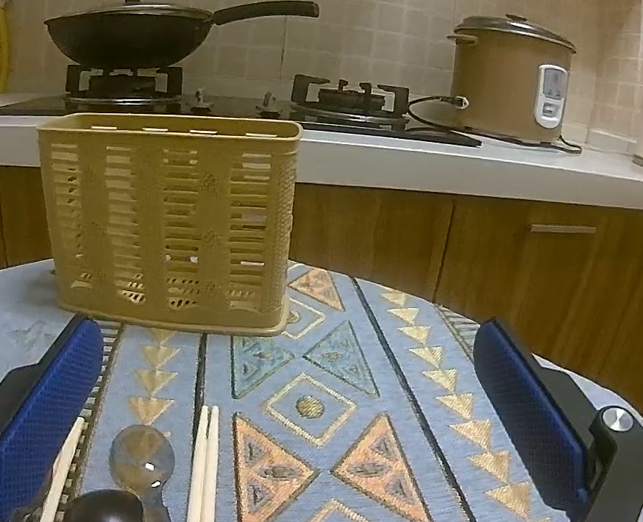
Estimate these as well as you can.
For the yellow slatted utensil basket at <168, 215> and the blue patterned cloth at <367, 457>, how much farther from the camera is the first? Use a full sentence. The front-to-back separation from the blue patterned cloth at <367, 457> back to the yellow slatted utensil basket at <168, 215> is 50 millimetres.
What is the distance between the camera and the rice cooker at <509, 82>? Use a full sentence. The rice cooker at <509, 82> is at a depth of 761 millimetres.
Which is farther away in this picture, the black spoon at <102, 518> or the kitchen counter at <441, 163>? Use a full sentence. Comparing the kitchen counter at <441, 163> and the black spoon at <102, 518>, the more distant object is the kitchen counter.
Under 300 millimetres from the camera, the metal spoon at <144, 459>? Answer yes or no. yes
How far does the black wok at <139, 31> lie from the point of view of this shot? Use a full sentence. Measured from the camera, the black wok at <139, 31> is 582 millimetres away.
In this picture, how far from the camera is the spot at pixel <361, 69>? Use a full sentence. The camera sees the spot at pixel <361, 69> at a depth of 1027 millimetres.
